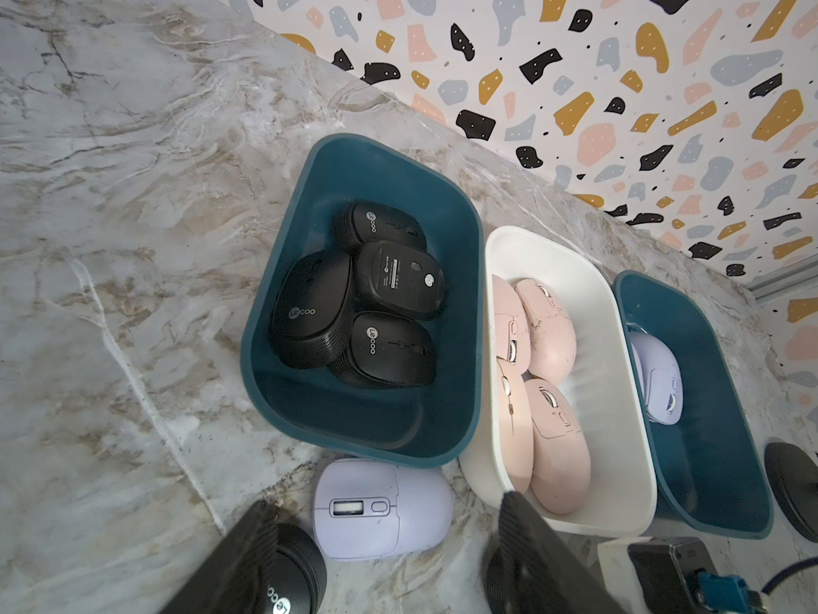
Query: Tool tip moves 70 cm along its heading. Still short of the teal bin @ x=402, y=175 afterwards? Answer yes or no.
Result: No
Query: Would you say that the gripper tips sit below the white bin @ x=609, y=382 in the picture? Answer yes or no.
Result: Yes.
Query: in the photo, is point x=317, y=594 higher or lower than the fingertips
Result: In the photo, point x=317, y=594 appears lower than the fingertips.
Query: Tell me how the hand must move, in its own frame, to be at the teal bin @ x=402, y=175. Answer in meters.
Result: It's 0.019 m right, 0.055 m up and 0.281 m forward in the gripper's frame.
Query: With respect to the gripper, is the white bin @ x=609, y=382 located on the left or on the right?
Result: Right, that's it.
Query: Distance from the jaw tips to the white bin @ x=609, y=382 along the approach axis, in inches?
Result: That'd be 8.2 in.
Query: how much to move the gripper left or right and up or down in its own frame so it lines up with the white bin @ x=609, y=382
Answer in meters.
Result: It's 0.221 m right and 0.114 m down.
